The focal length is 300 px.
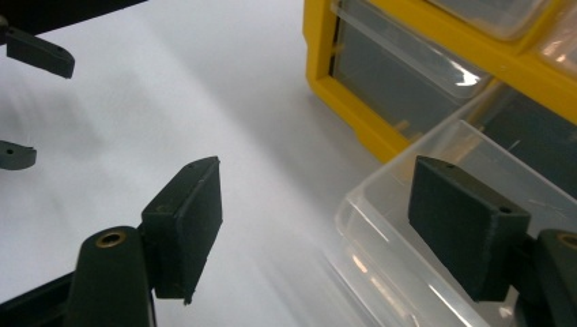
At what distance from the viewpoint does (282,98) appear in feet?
0.932

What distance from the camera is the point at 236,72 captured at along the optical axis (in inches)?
11.93

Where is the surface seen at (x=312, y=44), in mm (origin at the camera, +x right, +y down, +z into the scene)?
(20, -98, 242)

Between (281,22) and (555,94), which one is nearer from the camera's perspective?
(555,94)

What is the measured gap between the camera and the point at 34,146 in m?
0.251

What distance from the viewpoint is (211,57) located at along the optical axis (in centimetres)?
31.6

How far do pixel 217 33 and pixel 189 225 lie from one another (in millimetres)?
318

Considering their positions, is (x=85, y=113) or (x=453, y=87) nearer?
(x=453, y=87)

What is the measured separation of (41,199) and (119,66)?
0.504 ft

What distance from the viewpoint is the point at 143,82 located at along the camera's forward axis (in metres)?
0.294

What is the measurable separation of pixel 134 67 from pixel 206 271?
0.230 m

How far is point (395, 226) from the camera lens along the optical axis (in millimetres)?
215

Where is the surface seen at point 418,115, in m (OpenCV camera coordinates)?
(0.092, -0.034, 0.207)

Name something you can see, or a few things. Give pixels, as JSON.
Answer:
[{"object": "clear plastic drawer", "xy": [389, 221]}]

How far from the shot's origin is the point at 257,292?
19.0 cm

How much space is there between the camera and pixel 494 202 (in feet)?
0.233

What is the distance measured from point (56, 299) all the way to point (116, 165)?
0.204m

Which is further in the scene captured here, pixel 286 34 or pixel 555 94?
pixel 286 34
